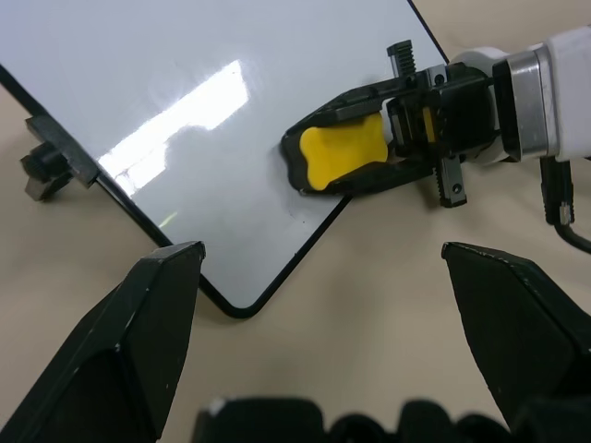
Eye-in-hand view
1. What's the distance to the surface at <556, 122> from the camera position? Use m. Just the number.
0.150
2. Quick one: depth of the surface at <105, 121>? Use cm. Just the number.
14.8
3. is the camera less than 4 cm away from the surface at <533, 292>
No
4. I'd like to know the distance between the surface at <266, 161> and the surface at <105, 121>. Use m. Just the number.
0.077
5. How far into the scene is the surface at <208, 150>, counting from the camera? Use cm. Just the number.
17.2
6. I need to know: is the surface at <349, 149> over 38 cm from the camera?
No
